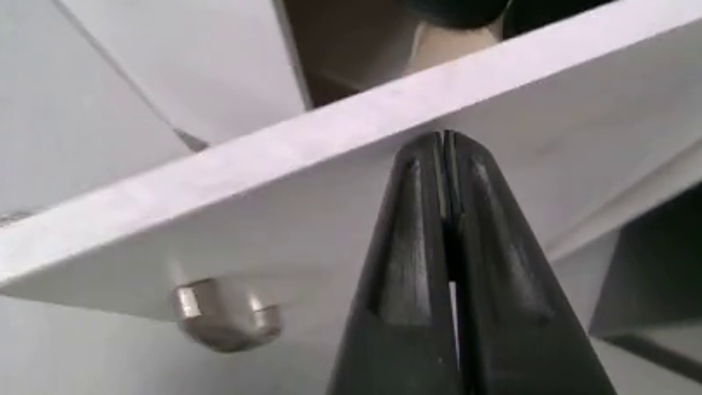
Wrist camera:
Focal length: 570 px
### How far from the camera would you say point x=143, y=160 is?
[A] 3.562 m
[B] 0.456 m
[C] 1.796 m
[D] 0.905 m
D

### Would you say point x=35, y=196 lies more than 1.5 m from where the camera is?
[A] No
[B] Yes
A

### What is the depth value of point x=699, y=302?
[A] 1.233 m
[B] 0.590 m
B

